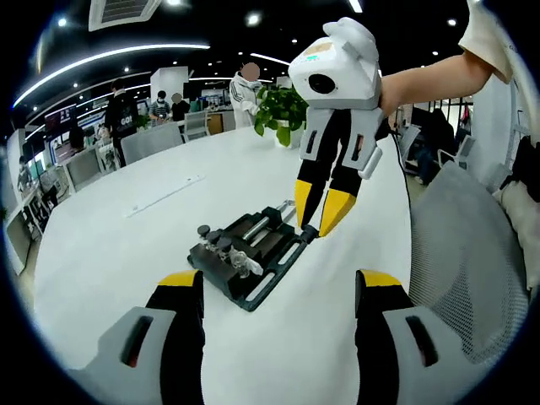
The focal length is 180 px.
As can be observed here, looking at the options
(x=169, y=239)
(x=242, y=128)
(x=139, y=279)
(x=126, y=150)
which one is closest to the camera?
(x=139, y=279)

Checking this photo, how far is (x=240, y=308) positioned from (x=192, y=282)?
0.467 ft

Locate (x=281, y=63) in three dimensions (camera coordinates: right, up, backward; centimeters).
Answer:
(15.6, 436.2, -473.4)

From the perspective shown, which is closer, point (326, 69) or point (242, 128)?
point (326, 69)

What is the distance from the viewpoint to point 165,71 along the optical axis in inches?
134.87

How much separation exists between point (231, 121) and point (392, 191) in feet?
16.420

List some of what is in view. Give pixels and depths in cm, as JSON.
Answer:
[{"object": "vise", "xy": [254, 253], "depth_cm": 22.1}, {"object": "potted plant", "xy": [282, 105], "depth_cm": 69.9}]

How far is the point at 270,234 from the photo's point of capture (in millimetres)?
276

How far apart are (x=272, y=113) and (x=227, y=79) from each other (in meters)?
6.046

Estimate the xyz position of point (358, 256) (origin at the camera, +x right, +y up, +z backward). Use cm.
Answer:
(13.4, -10.2, -25.9)

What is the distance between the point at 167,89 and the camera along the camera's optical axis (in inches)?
144.43

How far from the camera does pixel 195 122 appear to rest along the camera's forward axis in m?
2.879

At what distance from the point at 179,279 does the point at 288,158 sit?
0.643 m

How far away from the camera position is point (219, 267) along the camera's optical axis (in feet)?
0.654

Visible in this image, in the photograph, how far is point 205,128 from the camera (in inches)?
121.41

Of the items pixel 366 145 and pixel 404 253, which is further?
pixel 404 253

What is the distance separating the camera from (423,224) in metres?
0.279

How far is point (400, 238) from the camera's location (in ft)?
0.930
